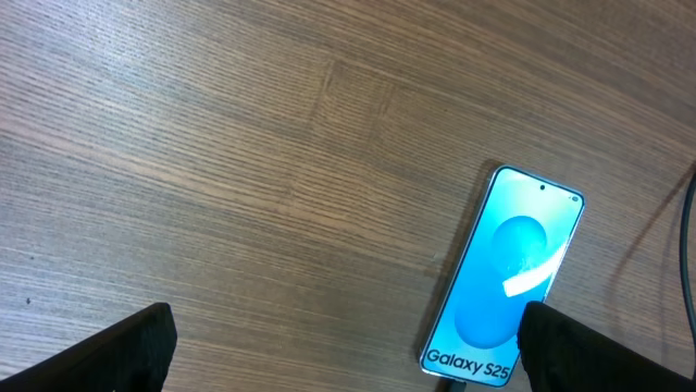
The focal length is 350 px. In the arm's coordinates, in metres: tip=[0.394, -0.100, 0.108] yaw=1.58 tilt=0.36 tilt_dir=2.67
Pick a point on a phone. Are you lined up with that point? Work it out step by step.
Phone: at (530, 211)
Spot straight below the gripper: (313, 224)
Gap right in the image: about 0.142 m
Gap up in the image: about 0.006 m
Image right, in the arm's axes = (cos(yaw), sin(yaw)) = (cos(1.58), sin(1.58)) = (-0.009, 1.000)
Image up, in the arm's axes = (-sin(yaw), cos(yaw)) = (-1.000, -0.009)
Move = gap right * image right + gap up * image up = 0.142 * (-0.009, 1.000) + 0.006 * (-1.000, -0.009) = (-0.007, 0.142) m
Target = tip + move = (0.394, -0.100) + (-0.007, 0.142) = (0.387, 0.042) m
Length of the move = sqrt((-0.007)^2 + 0.142^2) = 0.142 m
Lined up (within 0.02 m)? 0.142 >= 0.02, so no
